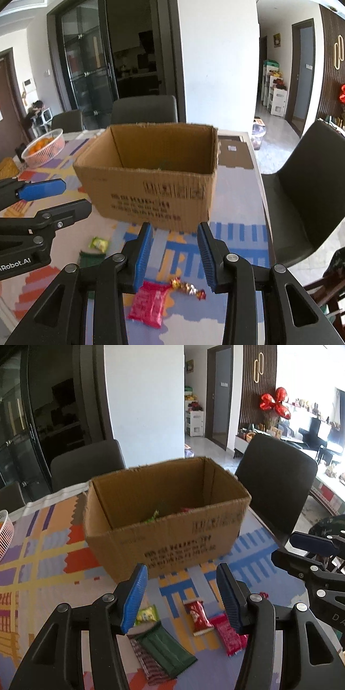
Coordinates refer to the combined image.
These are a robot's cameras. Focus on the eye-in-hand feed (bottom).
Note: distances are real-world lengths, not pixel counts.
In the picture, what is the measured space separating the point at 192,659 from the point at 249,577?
0.603 feet

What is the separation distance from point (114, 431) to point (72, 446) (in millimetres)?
2250

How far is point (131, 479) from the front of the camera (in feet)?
0.967

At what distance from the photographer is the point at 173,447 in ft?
4.483

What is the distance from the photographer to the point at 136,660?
0.585 ft

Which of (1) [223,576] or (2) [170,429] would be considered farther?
(2) [170,429]

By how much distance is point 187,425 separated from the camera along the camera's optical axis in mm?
3236

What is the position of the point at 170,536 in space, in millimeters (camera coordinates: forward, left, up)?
(211, 3, -24)

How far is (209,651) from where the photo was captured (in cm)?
18.6

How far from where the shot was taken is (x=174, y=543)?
22.6 centimetres

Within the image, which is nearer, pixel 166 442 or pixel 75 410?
pixel 166 442

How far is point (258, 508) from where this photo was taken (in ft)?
2.380

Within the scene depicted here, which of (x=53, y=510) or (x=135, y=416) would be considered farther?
(x=135, y=416)

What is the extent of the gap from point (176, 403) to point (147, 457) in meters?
0.539

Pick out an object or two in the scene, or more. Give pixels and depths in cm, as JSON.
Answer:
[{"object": "dark green packet", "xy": [166, 650], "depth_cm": 18.2}, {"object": "red bar", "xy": [198, 616], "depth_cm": 21.7}, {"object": "counter", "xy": [51, 557], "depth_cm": 32.7}, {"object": "cardboard box", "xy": [167, 519], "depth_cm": 18.9}, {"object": "small yellow-green packet", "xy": [146, 614], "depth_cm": 22.8}, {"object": "pink-red packet", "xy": [230, 634], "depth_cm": 19.1}]

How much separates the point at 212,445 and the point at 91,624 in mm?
3264

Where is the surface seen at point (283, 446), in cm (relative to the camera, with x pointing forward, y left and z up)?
(55.0, -48.6, 32.5)

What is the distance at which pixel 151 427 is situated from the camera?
46.76 inches
